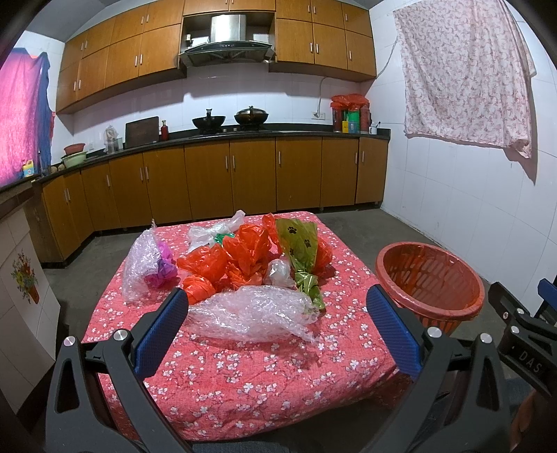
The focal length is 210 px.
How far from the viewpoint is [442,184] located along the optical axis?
1282mm

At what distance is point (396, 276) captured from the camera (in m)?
0.503

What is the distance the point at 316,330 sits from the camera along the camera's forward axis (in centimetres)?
27.1

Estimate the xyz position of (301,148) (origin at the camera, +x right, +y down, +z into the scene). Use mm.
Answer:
(195, -662, 1742)

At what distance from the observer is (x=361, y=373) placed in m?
0.199

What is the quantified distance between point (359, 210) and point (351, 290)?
1.908m

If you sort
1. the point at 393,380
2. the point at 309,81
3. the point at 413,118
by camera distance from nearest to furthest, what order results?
the point at 393,380
the point at 413,118
the point at 309,81

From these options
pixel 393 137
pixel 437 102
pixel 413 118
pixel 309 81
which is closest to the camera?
pixel 437 102

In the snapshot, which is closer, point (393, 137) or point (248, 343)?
point (248, 343)

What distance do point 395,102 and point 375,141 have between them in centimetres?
47.4

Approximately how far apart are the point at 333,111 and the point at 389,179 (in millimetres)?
968

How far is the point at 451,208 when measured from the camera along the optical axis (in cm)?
121.9

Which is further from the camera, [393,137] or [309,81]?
[309,81]

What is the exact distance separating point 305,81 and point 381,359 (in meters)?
2.518

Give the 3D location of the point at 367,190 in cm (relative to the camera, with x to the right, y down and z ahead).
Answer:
(89.7, -35.9, 202.3)

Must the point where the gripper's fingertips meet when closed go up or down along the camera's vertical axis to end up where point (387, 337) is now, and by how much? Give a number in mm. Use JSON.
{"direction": "down", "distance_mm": 18}

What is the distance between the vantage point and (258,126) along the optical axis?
6.101ft

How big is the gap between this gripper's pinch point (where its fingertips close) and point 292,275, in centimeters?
23.3

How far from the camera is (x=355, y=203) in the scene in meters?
2.063

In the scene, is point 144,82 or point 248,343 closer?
point 248,343

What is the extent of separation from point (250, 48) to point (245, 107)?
2.228 ft

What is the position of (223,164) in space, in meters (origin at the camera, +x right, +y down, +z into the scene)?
(-0.448, -0.501, 1.670)

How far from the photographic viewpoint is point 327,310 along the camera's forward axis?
0.307m

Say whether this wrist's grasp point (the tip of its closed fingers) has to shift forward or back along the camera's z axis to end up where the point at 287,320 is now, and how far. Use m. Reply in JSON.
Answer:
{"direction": "forward", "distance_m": 0.090}

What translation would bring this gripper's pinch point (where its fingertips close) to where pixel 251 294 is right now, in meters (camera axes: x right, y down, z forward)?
(-0.032, 0.046, 0.114)

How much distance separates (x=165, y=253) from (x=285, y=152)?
1531 mm

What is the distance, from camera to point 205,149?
5.212 feet
